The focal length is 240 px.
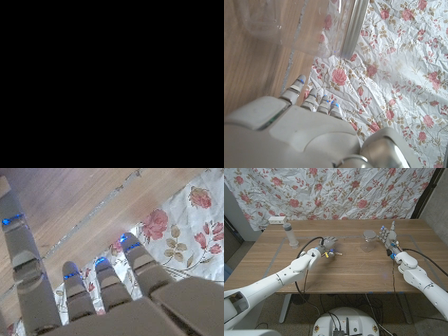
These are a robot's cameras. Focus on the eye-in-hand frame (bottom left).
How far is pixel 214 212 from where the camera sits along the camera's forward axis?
1.611 feet

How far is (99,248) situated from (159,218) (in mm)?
141

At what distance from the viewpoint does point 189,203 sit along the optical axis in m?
0.512

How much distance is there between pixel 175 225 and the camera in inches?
20.53

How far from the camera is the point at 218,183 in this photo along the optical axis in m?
0.490

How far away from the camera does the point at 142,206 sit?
17.38 inches

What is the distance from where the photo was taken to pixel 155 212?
1.772 ft

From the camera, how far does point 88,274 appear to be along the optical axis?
1.995 feet

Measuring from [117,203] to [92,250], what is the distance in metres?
0.187

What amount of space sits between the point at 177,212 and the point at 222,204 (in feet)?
0.257

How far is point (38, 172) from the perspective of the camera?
161mm

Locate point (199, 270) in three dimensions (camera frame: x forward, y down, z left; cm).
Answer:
(50.0, 3.3, -16.7)

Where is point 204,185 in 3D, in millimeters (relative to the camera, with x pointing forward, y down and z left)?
(501, -119, -175)

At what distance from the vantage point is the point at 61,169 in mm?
176

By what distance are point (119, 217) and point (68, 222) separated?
144mm

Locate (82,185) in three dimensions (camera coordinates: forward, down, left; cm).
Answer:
(22.0, -5.7, 2.8)

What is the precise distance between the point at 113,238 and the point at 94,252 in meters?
0.050
